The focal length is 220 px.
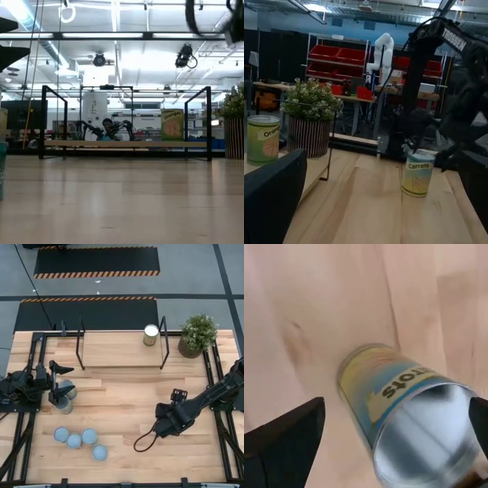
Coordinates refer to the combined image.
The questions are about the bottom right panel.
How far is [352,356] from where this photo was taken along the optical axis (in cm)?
18.6

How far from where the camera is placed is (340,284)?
17.0 centimetres

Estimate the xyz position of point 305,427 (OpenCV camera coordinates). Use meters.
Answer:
(-0.023, 0.023, 0.084)

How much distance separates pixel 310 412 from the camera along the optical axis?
0.288ft

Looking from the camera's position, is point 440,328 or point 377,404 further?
point 440,328

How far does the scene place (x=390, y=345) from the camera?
19.5cm

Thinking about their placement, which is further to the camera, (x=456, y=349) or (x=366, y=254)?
(x=456, y=349)

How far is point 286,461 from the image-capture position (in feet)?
0.235

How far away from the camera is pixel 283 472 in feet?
0.232

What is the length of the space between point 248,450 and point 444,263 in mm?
200

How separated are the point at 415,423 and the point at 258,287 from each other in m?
0.138

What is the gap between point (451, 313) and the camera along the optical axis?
0.205 metres

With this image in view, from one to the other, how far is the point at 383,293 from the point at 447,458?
132mm

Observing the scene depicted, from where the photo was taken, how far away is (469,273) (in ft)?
0.657

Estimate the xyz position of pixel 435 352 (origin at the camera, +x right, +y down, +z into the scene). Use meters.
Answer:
(0.068, -0.013, 0.211)

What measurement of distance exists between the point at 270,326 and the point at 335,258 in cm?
6.9

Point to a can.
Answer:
(401, 416)

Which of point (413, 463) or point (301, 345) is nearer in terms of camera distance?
point (413, 463)
